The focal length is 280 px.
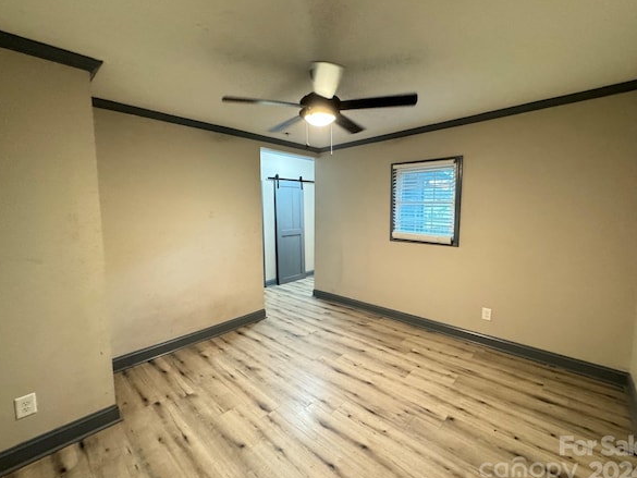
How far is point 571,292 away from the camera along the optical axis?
7.72 ft

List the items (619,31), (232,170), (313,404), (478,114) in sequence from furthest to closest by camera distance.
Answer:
(232,170) > (478,114) > (313,404) > (619,31)

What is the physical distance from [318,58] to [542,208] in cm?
229

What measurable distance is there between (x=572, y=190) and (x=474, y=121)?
1.06 metres

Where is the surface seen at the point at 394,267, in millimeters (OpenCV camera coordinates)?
(983, 363, 3551)

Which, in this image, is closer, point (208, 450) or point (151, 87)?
point (208, 450)

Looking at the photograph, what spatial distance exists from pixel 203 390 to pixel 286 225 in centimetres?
345

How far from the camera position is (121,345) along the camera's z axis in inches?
102

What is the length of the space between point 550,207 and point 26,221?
376 cm

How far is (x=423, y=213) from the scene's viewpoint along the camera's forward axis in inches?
128

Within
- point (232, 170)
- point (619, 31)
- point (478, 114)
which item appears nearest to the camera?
point (619, 31)

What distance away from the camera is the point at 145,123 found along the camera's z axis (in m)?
2.60

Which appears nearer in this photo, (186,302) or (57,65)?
(57,65)

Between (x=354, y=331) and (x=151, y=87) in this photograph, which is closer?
(x=151, y=87)

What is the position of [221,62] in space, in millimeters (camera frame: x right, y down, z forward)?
(-617, -1128, 1787)

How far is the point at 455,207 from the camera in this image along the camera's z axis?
9.71 ft

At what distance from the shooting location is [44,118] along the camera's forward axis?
161cm

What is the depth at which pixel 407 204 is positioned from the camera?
339 centimetres

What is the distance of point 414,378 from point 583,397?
1215mm

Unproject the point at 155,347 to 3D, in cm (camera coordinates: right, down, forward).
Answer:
(-160, 107, 277)

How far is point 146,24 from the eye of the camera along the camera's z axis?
1.44 meters

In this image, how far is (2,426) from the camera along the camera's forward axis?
1571 millimetres

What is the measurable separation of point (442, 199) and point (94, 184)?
3.09m
